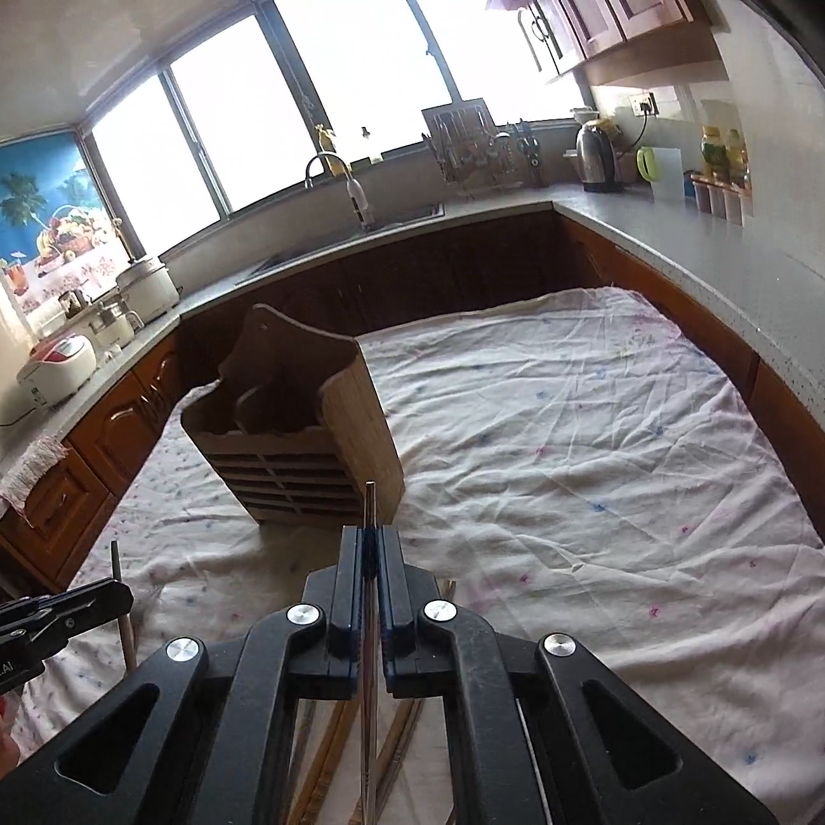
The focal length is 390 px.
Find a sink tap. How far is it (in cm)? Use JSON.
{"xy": [357, 196], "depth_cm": 138.4}
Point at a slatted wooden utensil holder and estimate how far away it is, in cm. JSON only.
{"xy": [329, 425], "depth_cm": 24.0}
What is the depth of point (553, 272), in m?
1.066
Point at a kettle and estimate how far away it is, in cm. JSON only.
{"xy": [597, 164], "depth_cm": 83.8}
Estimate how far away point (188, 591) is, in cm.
32.6
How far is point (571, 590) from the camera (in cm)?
21.4
